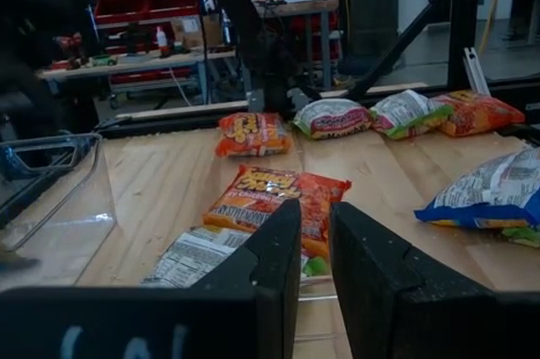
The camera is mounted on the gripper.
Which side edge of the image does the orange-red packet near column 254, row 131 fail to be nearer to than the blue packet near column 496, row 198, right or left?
right

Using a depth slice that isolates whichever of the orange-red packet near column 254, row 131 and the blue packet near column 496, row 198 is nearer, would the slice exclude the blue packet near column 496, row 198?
no

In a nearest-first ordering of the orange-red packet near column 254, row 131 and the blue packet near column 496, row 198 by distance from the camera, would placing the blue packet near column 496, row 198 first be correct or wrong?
correct

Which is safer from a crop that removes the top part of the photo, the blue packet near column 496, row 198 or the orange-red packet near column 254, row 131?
the blue packet

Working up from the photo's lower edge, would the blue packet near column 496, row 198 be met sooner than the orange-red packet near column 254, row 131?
yes

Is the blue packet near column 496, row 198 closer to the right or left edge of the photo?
right

